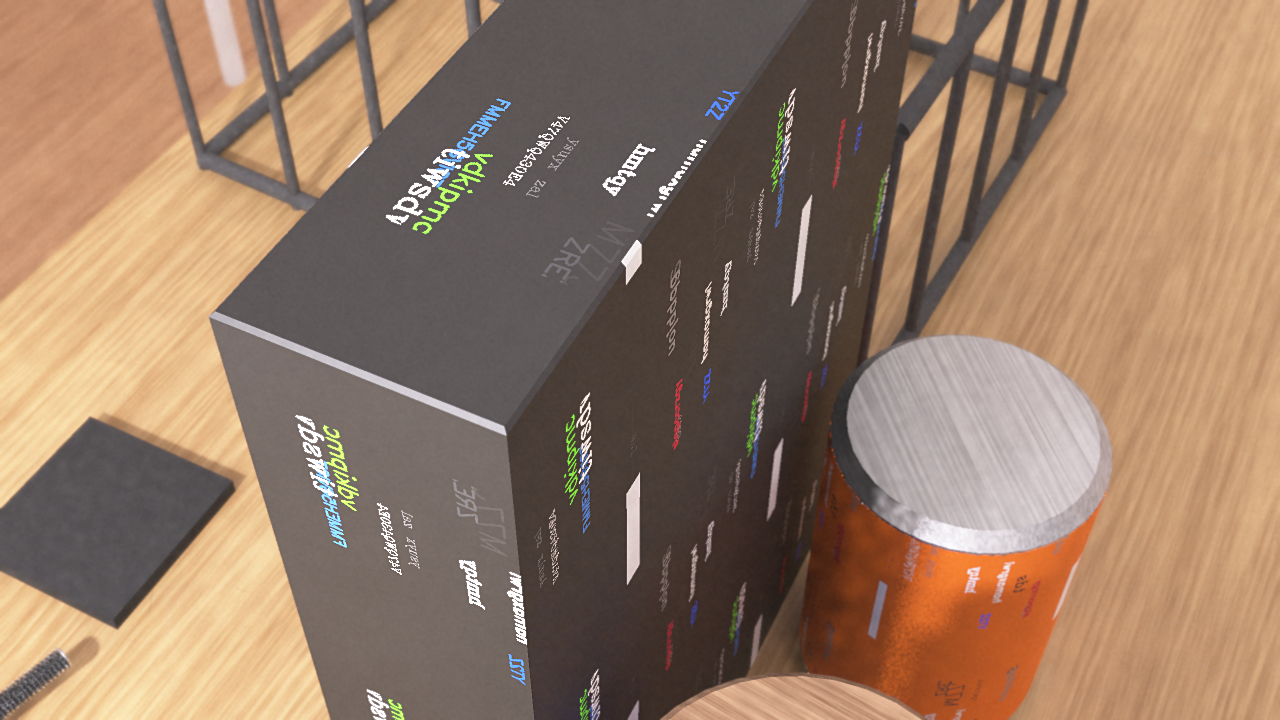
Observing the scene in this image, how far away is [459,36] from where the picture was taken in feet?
2.278

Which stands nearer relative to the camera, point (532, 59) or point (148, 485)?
point (532, 59)

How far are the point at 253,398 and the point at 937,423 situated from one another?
21.4 cm

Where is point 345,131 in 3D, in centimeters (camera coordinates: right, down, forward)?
(-12.5, -9.7, 65.0)

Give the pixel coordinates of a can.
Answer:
(950, 523)

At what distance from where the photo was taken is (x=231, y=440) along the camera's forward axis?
0.539 metres

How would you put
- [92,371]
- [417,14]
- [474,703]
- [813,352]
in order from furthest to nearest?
[417,14] → [92,371] → [813,352] → [474,703]

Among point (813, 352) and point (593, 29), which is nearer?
point (593, 29)

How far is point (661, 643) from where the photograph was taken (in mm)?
351

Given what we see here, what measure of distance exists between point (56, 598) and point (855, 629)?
0.844 ft

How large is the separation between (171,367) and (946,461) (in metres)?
0.302

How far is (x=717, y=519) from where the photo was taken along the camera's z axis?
1.184 ft

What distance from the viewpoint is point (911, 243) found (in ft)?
1.990

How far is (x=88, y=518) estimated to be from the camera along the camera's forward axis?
50.9cm

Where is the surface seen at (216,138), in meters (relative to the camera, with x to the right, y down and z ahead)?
(-0.175, -0.092, 0.634)

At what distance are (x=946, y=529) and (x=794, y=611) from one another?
121mm

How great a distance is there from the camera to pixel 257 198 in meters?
0.622

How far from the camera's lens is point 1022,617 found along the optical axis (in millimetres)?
409
